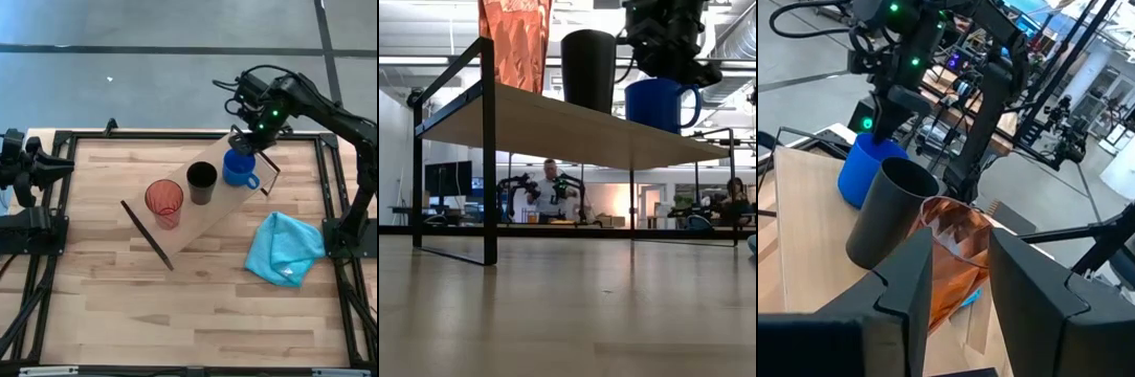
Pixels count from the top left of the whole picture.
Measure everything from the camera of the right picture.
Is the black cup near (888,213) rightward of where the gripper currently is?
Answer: No.
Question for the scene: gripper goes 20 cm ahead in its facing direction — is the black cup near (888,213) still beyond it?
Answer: Yes.
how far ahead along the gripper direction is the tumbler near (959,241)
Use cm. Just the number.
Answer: 21.1
